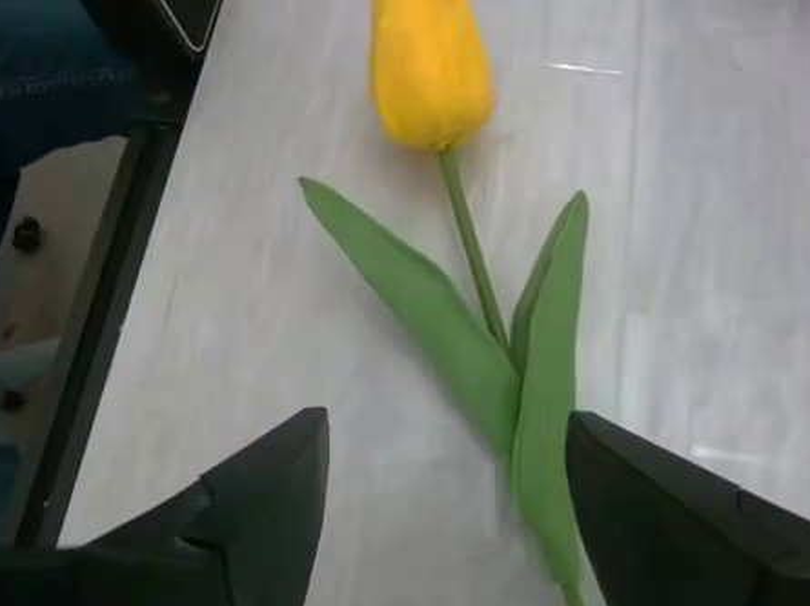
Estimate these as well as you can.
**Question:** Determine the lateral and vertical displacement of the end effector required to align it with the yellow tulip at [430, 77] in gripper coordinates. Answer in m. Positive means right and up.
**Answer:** [-0.002, 0.063]

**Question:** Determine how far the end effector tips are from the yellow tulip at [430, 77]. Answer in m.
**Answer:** 0.096

